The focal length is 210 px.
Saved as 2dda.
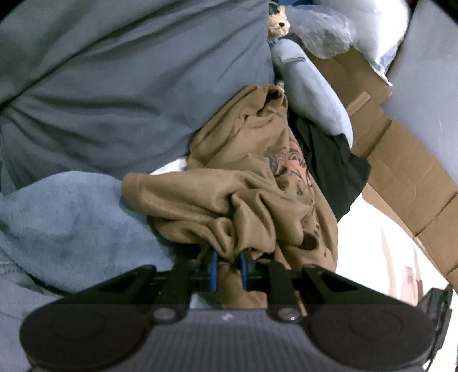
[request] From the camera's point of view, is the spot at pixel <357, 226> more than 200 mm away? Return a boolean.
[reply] true
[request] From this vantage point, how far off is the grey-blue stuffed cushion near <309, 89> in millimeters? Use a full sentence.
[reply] The camera sees the grey-blue stuffed cushion near <309, 89> at a depth of 310 mm.
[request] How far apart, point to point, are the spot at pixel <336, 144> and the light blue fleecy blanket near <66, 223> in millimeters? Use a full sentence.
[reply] A straight line from the spot at pixel <336, 144> to the light blue fleecy blanket near <66, 223> would be 411 mm long.
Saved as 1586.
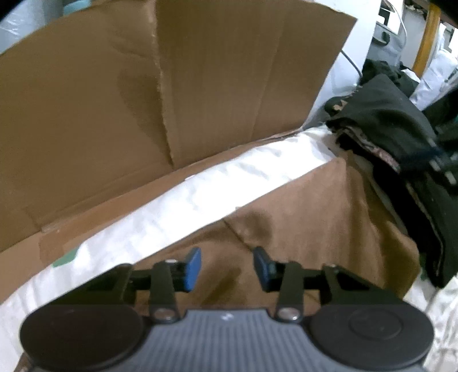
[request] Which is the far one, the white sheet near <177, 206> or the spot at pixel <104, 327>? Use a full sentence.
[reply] Checking the white sheet near <177, 206> against the spot at pixel <104, 327>, the farther from the camera turns out to be the white sheet near <177, 206>.
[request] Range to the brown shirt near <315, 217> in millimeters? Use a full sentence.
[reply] The scene depth at the brown shirt near <315, 217> is 209 mm.
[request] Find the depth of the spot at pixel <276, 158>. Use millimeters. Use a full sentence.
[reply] The depth of the spot at pixel <276, 158> is 259 mm.
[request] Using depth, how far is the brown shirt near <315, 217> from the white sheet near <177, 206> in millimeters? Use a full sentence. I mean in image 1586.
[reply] distance from the brown shirt near <315, 217> to the white sheet near <177, 206> is roughly 144 mm
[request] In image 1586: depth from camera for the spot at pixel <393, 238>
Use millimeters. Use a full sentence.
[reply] The range from the camera to the spot at pixel <393, 238> is 182 mm.
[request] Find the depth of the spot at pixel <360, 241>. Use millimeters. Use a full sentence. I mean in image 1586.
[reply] As far as I can tell, the spot at pixel <360, 241> is 191 mm from the camera.
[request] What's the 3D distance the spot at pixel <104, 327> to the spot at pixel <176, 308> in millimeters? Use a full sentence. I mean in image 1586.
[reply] The distance from the spot at pixel <104, 327> to the spot at pixel <176, 308> is 25 mm.
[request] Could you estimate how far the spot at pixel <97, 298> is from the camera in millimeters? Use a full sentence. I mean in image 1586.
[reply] Measured from the camera, the spot at pixel <97, 298> is 64 mm away.
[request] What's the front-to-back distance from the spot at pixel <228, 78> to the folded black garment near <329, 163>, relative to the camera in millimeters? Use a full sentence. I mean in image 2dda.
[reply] The folded black garment near <329, 163> is more remote from the camera than the spot at pixel <228, 78> by 66 mm.
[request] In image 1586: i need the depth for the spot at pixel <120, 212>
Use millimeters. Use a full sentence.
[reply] From where the picture was taken, the spot at pixel <120, 212> is about 241 mm away.
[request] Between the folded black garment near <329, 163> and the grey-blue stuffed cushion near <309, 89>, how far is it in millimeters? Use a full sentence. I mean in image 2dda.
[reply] Taking depth into account, the grey-blue stuffed cushion near <309, 89> and the folded black garment near <329, 163> are 135 mm apart.
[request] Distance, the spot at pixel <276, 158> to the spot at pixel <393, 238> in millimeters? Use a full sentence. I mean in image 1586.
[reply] distance from the spot at pixel <276, 158> to the spot at pixel <393, 238> is roughly 174 mm
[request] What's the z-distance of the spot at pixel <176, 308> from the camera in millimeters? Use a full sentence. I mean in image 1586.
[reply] The spot at pixel <176, 308> is at a depth of 65 mm.
